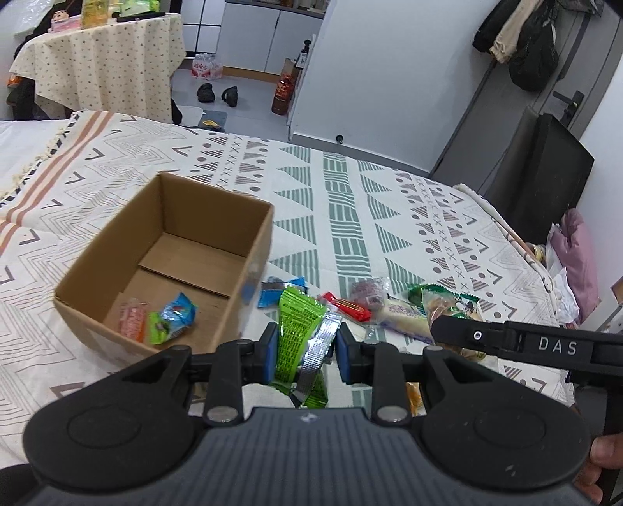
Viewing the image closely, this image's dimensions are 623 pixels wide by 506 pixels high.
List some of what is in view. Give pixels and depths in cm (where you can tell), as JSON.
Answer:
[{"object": "open cardboard box", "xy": [218, 206], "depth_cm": 33.2}, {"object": "blue packet", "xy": [275, 290]}, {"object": "blue-green packet", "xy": [173, 317], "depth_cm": 26.4}, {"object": "dotted-cloth table", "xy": [105, 62], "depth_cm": 50.3}, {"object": "dark cabinet", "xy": [541, 175], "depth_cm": 61.5}, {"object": "patterned bedspread", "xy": [351, 202], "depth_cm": 54.9}]

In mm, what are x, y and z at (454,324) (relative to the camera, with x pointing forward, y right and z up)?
(146, 83, -37)

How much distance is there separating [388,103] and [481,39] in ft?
2.267

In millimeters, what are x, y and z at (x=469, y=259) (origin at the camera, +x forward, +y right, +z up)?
(535, 337, 1)

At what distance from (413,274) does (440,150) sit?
153.6cm

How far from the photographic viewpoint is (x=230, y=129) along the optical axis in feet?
5.144

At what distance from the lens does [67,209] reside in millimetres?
357

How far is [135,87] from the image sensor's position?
62.3cm

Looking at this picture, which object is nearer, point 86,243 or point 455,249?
point 86,243

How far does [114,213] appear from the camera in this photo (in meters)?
0.381

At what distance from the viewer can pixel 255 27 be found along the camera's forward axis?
6.294ft

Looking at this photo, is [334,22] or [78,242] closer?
[78,242]

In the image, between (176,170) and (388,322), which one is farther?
(176,170)

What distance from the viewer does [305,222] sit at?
483mm

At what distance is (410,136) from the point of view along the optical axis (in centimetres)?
157.9

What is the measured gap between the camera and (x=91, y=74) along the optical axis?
488 millimetres

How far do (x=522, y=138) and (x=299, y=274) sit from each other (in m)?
0.785

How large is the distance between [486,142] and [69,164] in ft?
5.646
